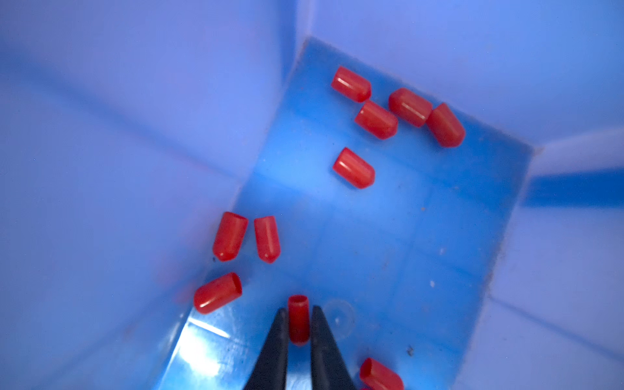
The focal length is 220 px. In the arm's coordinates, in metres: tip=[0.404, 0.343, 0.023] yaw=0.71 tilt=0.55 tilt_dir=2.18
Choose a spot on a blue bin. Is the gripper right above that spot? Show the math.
Blue bin: at (475, 220)
Where the gripper would land: (303, 318)
Offset right in the picture: about 0.085 m
Offset up in the picture: about 0.040 m
Picture right, in the arm's axes = (cos(yaw), sin(yaw)) = (cos(0.71), sin(0.71)) = (0.758, 0.652)
Picture up, in the arm's axes = (-sin(yaw), cos(yaw)) = (-0.652, 0.758)
Move = offset right * picture right + offset up * picture up = 0.085 * (0.758, 0.652) + 0.040 * (-0.652, 0.758) = (0.038, 0.086) m
Target = tip + move = (0.404, 0.343) + (0.038, 0.086) = (0.442, 0.429) m
Length of the move = sqrt(0.038^2 + 0.086^2) = 0.094 m
Lined up (within 0.02 m)? 0.094 >= 0.02, so no
